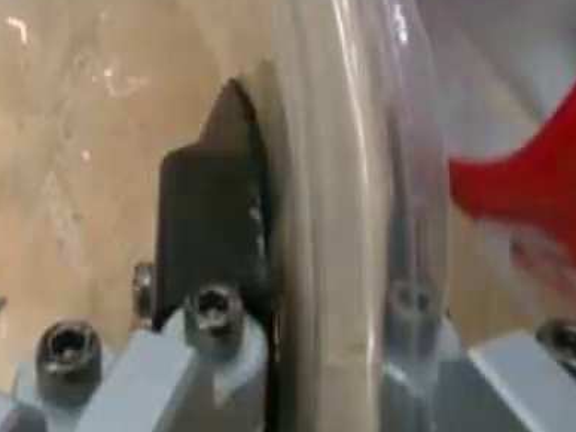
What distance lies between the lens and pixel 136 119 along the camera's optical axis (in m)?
0.182

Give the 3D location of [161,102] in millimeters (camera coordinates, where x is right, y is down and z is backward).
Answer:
(-32, -21, -176)

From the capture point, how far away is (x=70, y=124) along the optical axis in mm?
194

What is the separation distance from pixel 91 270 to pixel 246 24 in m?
0.077

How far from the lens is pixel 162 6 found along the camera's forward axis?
171 mm

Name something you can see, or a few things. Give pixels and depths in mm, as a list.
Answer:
- beige bowl [81,194]: 193 mm

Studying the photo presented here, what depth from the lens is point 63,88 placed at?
7.64 inches

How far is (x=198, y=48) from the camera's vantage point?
164 millimetres

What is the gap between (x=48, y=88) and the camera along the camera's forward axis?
0.196 m

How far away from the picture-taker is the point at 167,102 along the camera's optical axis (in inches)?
6.89

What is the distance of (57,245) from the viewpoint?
0.644 feet

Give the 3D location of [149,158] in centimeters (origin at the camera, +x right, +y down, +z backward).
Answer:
(-3.6, -1.1, -18.1)
